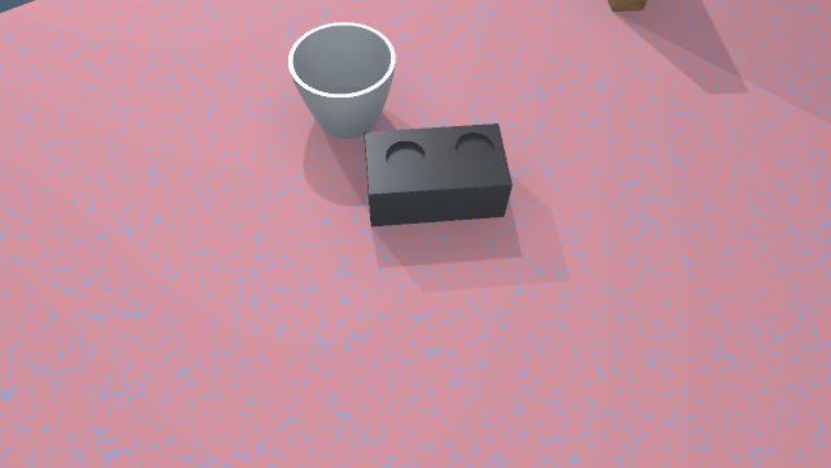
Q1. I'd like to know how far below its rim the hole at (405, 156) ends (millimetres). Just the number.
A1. 4

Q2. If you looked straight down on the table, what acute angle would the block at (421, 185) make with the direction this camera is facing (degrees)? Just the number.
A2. 83

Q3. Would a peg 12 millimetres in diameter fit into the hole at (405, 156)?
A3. Yep

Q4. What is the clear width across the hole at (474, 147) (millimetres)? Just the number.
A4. 22

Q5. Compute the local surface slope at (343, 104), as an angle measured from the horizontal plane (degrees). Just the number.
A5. 83

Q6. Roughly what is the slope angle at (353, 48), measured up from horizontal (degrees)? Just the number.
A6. 78

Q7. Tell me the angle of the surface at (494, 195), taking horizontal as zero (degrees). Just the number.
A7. 90

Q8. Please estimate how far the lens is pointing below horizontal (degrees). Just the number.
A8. 59

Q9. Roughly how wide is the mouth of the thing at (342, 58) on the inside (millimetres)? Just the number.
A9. 56

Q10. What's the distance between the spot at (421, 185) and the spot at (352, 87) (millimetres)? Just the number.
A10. 106

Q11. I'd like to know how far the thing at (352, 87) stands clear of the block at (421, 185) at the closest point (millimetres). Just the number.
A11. 14

